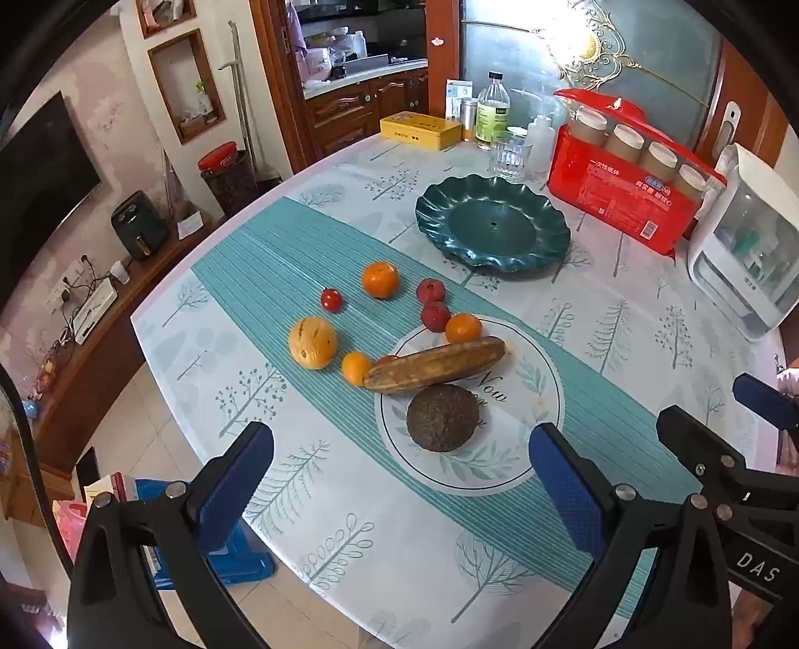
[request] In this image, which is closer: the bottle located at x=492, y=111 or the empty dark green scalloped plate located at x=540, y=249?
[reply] That's the empty dark green scalloped plate.
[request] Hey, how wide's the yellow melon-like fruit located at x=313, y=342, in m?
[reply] I'd put it at 0.052 m.
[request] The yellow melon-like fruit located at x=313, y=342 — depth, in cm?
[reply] Somewhere near 29.8 cm.
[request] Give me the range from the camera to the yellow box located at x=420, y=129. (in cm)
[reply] Somewhere near 57.5 cm.
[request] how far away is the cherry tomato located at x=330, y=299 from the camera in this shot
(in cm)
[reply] The cherry tomato located at x=330, y=299 sits about 36.0 cm away.
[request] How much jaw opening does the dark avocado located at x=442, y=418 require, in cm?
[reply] Just about 6.7 cm.
